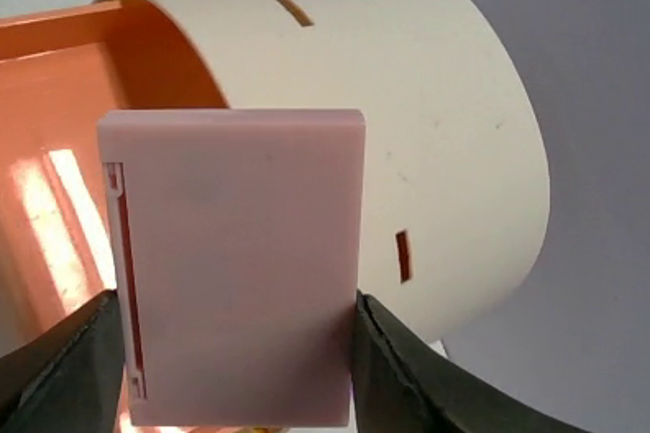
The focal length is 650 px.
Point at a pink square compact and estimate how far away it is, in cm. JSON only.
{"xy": [235, 204], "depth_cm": 12.8}
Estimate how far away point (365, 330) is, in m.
0.13
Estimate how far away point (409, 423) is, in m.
0.09
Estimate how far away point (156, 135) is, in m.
0.12
